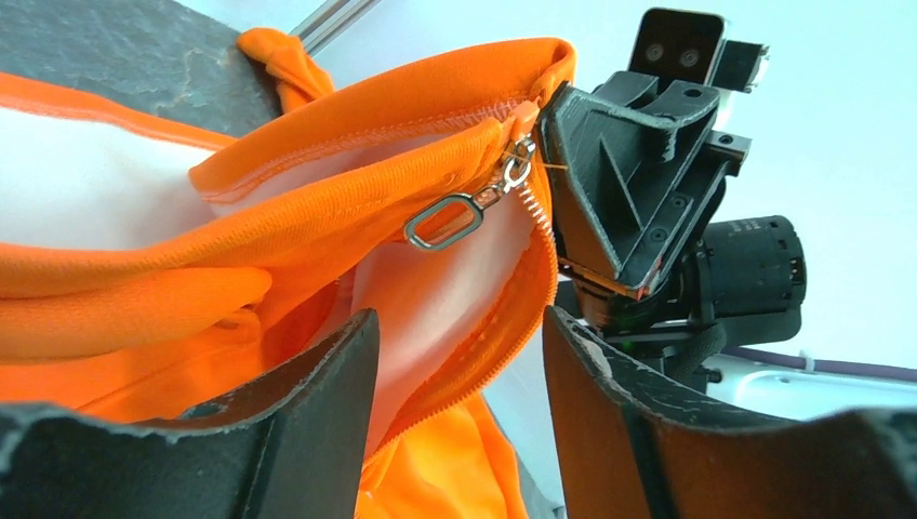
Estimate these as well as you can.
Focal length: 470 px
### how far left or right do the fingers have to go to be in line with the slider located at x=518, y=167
1.7cm to the right.

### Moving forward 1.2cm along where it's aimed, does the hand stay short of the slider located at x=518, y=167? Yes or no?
Yes.

